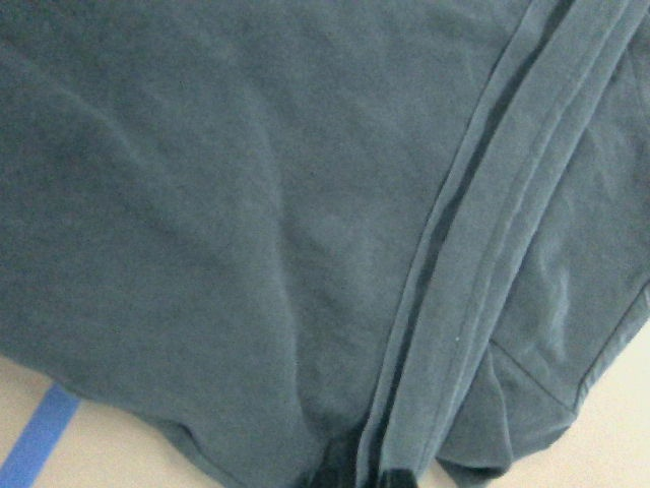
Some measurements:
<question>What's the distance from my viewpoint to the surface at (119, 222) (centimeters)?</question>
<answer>About 13.2 centimeters from the camera.</answer>
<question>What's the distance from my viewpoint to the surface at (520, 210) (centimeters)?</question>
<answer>About 18.2 centimeters from the camera.</answer>
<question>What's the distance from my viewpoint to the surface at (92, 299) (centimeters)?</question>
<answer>About 13.1 centimeters from the camera.</answer>
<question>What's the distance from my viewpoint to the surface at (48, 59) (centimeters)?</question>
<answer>About 12.9 centimeters from the camera.</answer>
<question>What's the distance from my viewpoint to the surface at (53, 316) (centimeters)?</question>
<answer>About 12.8 centimeters from the camera.</answer>
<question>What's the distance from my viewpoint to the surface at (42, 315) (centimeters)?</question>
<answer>About 12.8 centimeters from the camera.</answer>
